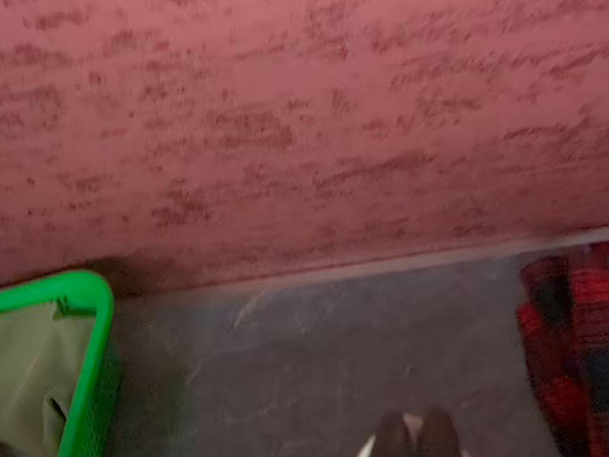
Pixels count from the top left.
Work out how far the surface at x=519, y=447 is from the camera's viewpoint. ~52.6 centimeters
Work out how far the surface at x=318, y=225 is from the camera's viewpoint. ~68.3 centimeters
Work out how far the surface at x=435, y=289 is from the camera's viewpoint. ~64.5 centimeters
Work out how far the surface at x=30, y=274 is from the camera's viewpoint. ~81.2 centimeters
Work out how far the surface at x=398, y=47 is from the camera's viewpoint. ~49.6 centimeters
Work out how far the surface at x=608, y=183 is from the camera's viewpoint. ~58.2 centimeters
